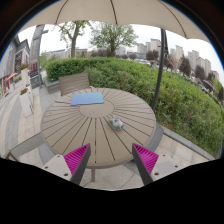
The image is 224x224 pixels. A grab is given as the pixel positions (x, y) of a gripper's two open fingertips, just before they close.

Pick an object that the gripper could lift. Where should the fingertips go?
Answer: [[112, 128], [124, 125]]

